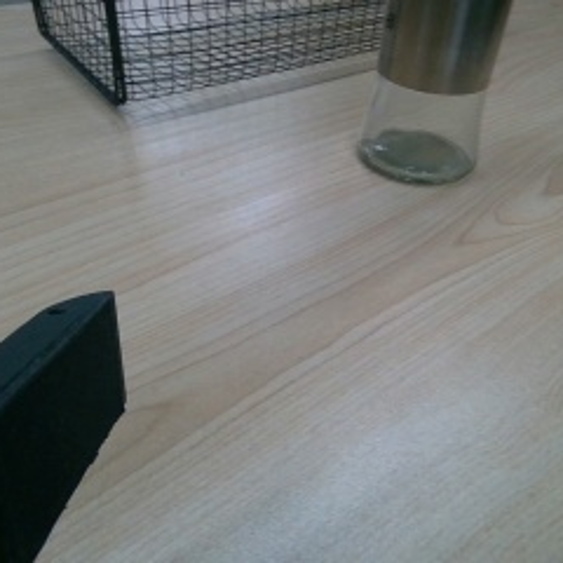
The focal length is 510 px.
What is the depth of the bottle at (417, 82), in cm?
24.1
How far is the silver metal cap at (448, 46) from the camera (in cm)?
22.6
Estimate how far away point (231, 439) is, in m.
0.148
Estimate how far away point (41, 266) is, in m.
0.197
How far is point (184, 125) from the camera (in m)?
0.293
